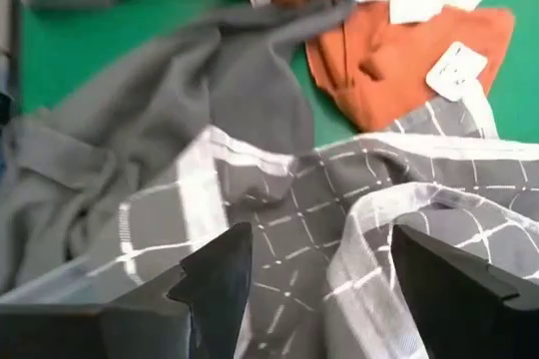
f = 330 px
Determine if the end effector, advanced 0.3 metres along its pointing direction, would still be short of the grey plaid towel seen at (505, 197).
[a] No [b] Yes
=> a
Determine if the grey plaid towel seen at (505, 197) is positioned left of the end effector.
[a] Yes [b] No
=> b
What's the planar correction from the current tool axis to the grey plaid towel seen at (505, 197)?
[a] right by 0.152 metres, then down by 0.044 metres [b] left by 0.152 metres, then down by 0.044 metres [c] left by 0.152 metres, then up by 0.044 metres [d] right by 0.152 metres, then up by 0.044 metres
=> a
